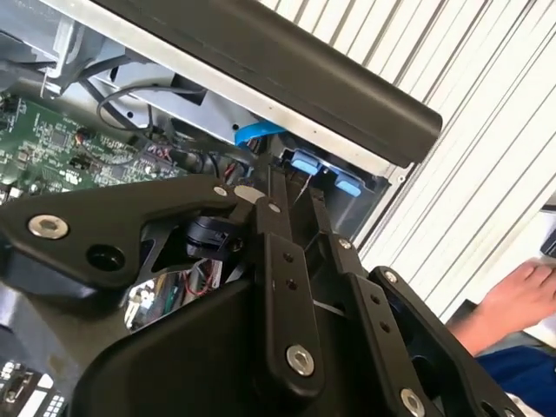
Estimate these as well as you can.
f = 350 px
Prompt: Compute the depth of the spot at pixel (521, 29) in camera coordinates. Use millimetres.
Response: 330 mm

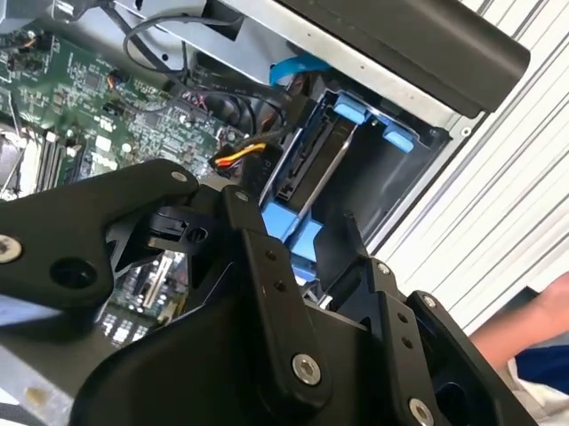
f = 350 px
Prompt: Compute the depth of the spot at pixel (436, 94) in camera coordinates. Use millimetres.
Response: 163 mm

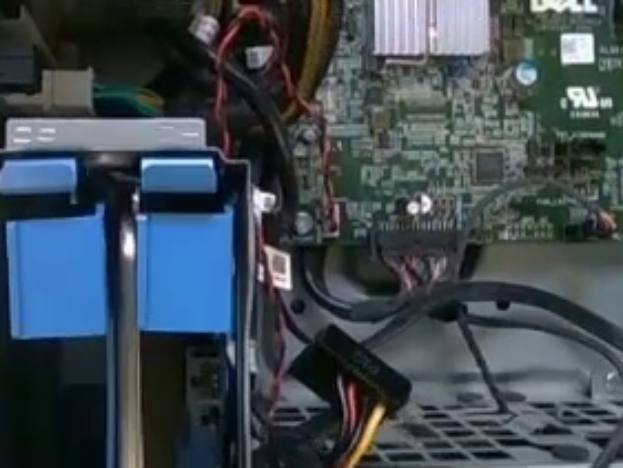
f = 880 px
Prompt: Compute the depth of the spot at pixel (429, 271) in camera coordinates. Use millimetres.
Response: 342 mm

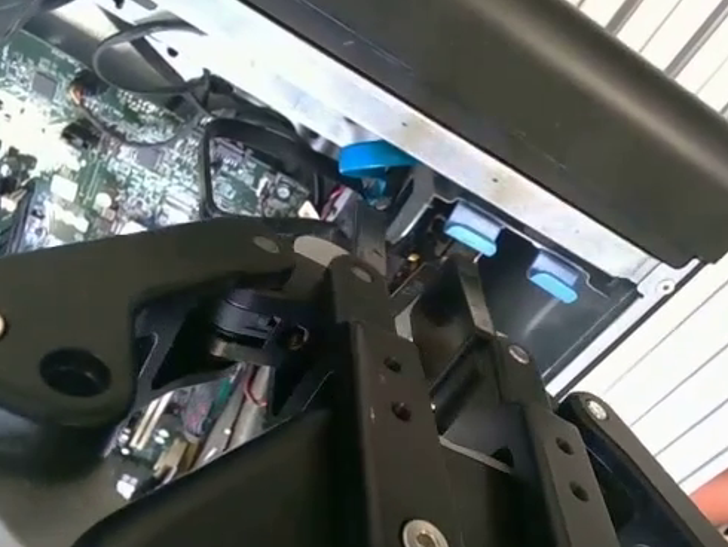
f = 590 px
Prompt: Compute the depth of the spot at pixel (338, 391) in camera coordinates. Use millimetres.
Response: 90 mm

